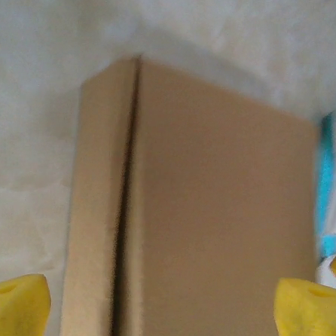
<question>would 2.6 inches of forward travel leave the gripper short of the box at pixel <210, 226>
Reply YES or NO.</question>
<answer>NO.</answer>
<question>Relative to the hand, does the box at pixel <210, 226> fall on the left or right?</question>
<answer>right</answer>
